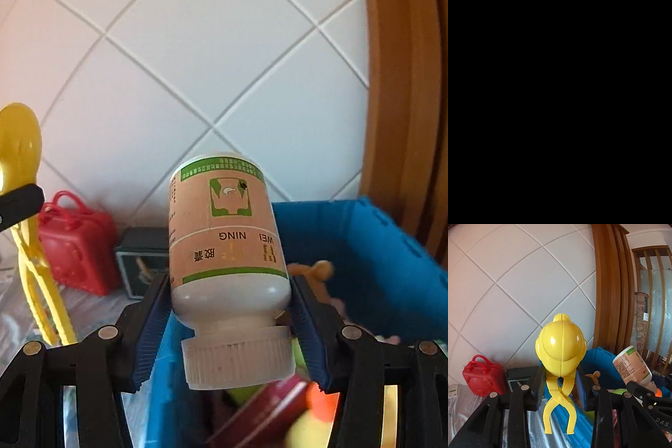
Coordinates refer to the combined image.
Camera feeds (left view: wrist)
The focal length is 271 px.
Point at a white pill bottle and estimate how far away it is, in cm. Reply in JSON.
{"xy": [228, 243], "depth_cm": 9.2}
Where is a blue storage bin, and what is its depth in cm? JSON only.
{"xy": [380, 255], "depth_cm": 47.7}
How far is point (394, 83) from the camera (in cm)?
56.0
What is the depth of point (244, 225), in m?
0.097
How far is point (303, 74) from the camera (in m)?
0.658
